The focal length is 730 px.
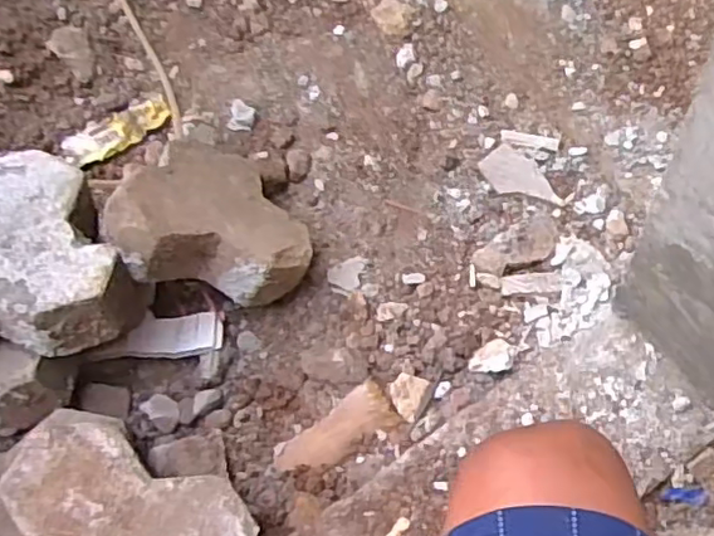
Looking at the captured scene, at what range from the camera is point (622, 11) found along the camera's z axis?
0.959 metres

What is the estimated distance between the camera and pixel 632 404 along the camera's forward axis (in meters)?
0.693

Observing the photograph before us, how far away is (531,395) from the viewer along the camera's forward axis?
720 mm

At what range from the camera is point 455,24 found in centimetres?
101.2

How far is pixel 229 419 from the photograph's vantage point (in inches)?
31.13

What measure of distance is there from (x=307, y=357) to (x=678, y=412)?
1.271ft

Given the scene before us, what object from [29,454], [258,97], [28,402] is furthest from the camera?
[258,97]

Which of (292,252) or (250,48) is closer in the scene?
(292,252)

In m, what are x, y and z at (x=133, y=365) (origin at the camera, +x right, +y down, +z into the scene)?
(-0.220, 0.103, 0.803)

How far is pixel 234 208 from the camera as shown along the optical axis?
785mm

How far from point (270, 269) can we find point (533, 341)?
280 mm

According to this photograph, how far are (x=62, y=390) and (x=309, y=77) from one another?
49.8 centimetres

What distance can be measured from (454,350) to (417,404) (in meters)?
0.072

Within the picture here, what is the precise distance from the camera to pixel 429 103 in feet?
3.155

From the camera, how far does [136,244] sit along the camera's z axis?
72.2 cm

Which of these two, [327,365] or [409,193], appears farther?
[409,193]

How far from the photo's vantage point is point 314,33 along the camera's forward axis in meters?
1.042

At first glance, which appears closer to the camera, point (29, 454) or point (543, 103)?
point (29, 454)

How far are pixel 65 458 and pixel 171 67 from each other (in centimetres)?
56.8

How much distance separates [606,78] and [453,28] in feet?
0.733

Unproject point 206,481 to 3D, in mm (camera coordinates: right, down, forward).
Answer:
(-124, 187, 661)

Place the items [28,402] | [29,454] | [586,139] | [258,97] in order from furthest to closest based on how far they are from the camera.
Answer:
1. [258,97]
2. [586,139]
3. [28,402]
4. [29,454]

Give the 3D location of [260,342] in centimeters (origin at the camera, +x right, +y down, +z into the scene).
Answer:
(-9.6, 8.3, 81.7)
